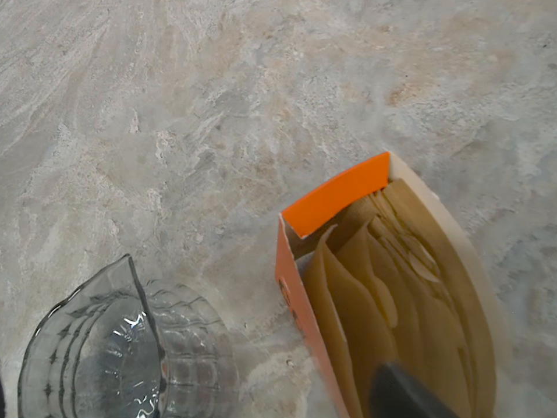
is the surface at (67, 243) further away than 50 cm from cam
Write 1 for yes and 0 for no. 0
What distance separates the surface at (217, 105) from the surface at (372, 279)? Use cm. 21 cm
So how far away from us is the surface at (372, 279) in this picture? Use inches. 7 in
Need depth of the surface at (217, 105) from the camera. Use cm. 33 cm
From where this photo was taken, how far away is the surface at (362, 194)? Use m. 0.18 m
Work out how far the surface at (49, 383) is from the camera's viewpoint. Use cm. 20 cm
